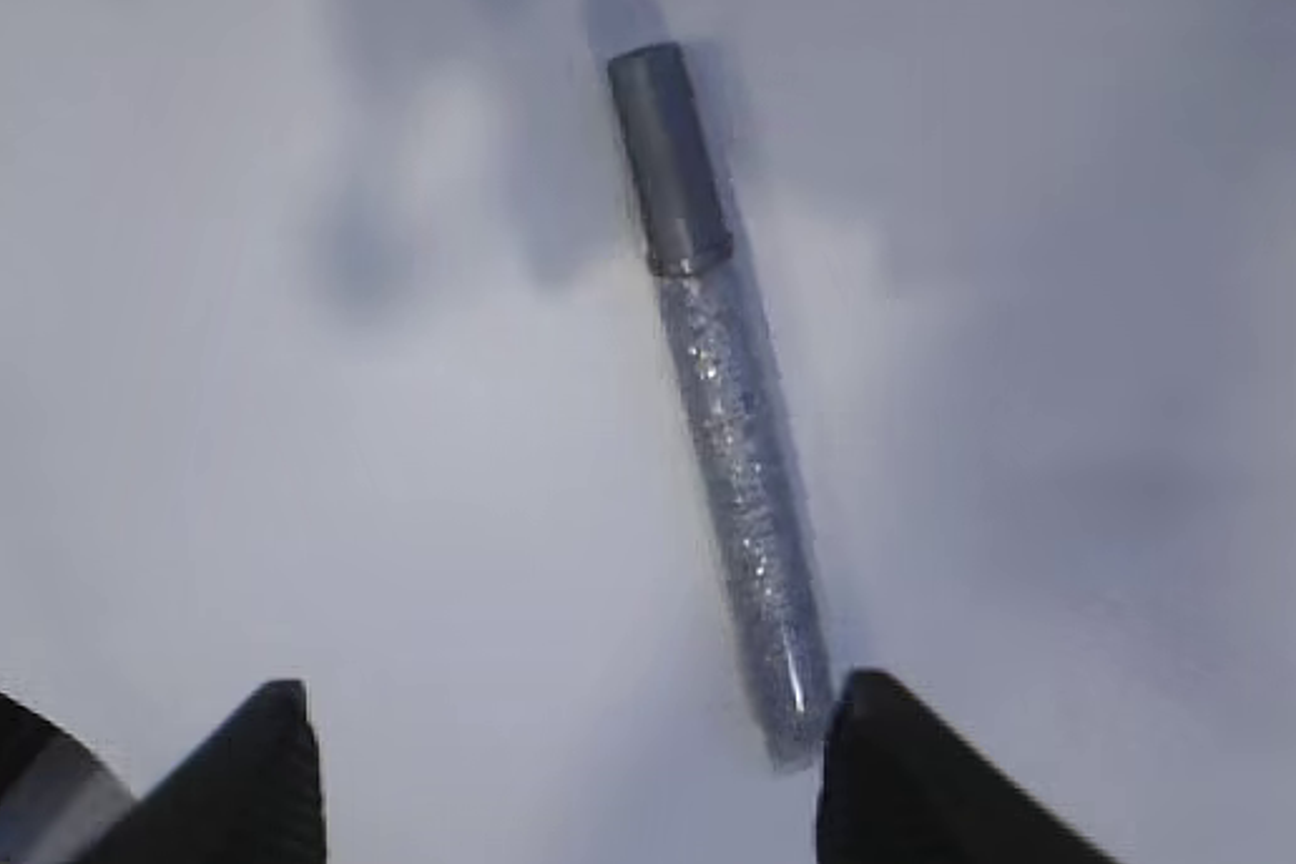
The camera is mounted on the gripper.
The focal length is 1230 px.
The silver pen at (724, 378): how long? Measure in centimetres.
12.8

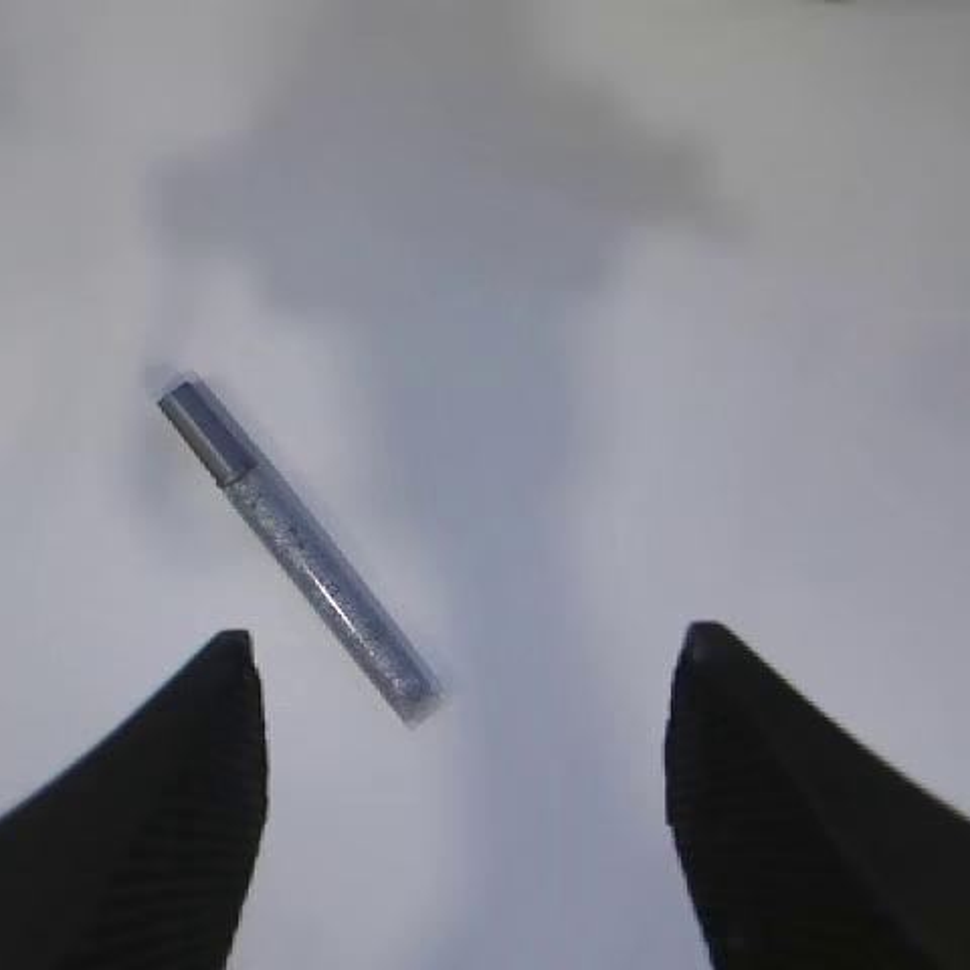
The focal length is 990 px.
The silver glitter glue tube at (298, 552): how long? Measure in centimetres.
13.3

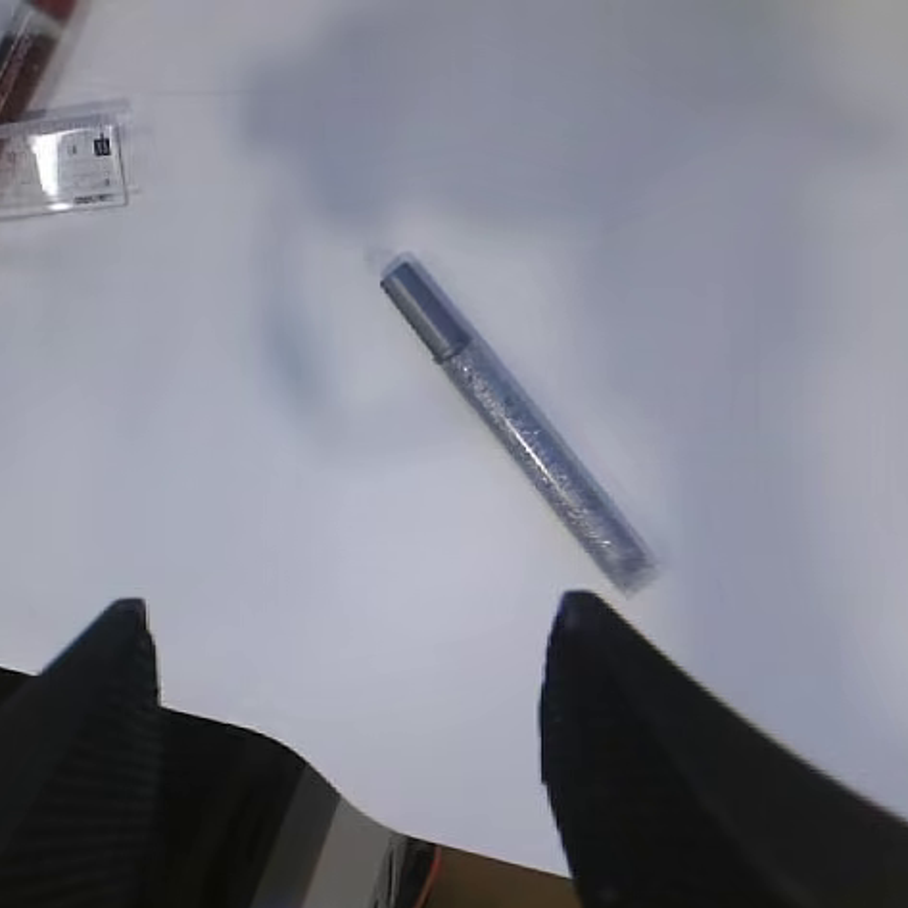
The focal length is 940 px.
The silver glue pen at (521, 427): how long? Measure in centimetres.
13.2

